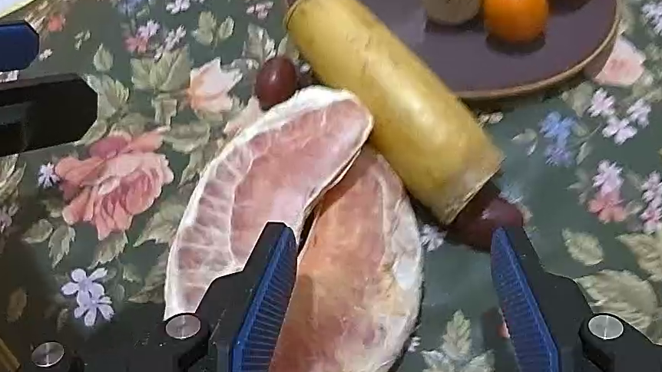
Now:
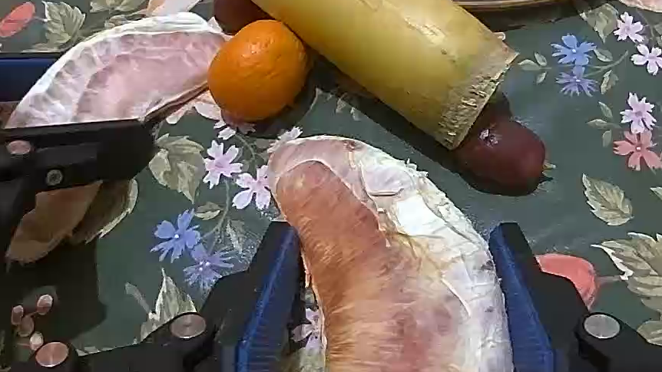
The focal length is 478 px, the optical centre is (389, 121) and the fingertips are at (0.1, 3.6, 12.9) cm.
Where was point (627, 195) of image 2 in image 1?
[600, 241]
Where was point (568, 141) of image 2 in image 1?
[550, 204]
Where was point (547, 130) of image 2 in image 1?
[534, 196]
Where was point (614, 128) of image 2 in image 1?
[587, 190]
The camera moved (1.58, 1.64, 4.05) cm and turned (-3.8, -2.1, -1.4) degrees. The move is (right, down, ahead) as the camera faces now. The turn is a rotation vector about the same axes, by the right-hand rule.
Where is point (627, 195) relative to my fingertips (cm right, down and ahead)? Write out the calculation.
In image 1: (600, 241)
Lens distortion: too large to triangulate
Depth ≈ 12.9 cm
Right of the camera ≈ 7.1 cm
Down from the camera ≈ 2.2 cm
From the fingertips = (right, down, depth) − fingertips = (7.1, 2.2, 12.9) − (0.1, 3.6, 12.9) = (7.0, -1.4, 0.0) cm
Between the fingers? no
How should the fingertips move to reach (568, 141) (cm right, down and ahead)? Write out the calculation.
In image 1: (550, 204)
Lens distortion: too large to triangulate
Depth ≈ 14.0 cm
Right of the camera ≈ 5.5 cm
Down from the camera ≈ 0.6 cm
From the fingertips = (right, down, depth) − fingertips = (5.5, 0.6, 14.0) − (0.1, 3.6, 12.9) = (5.4, -3.0, 1.1) cm
Between the fingers? no
